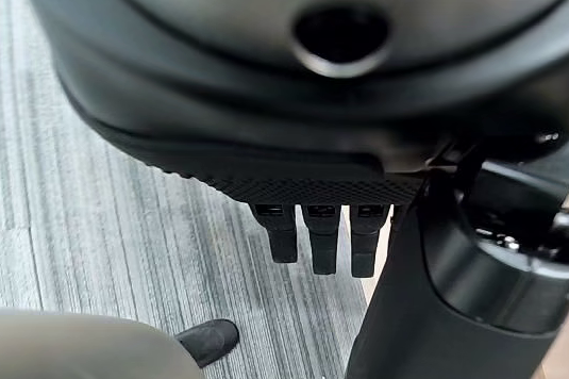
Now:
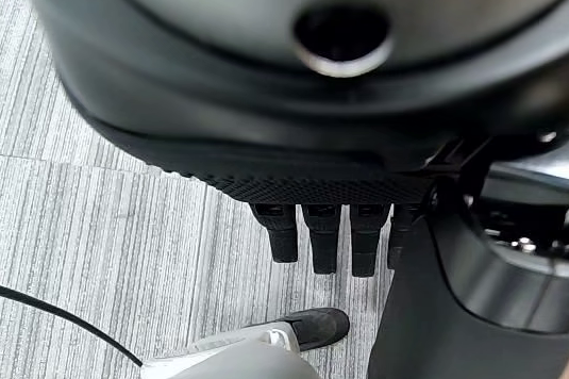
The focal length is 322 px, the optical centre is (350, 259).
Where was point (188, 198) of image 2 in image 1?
[15, 249]
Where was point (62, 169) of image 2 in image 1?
out of view
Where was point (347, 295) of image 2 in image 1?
[231, 301]
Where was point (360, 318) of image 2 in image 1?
[250, 319]
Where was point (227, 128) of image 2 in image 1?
on the gripper
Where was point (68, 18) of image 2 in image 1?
on the gripper
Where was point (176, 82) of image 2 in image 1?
on the gripper
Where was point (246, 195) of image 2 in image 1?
on the gripper
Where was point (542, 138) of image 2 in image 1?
on the gripper
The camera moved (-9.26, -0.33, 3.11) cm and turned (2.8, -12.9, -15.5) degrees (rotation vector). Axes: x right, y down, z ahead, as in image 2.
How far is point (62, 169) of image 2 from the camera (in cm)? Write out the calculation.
Match in image 1: out of view, so can't triangulate
Estimated depth ≈ 54.6 cm
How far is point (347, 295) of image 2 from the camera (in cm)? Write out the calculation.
Match in image 1: (231, 301)
Lens distortion: small
With the camera's turn undone = (231, 301) rotated by (-2.8, 12.9, 15.5) degrees = (299, 292)
Disparity in x = 299 - 347 = -48 px
Pixels from centre = 299 - 350 = -51 px
Depth = (focal length * move right - pixels from centre * move ahead) / disparity = (322 * (-9.26) - (-51) * 3.11) / (-48) = (-2981.72 - (-158.61)) / (-48) = -2823.11 / (-48) = 58.8 cm
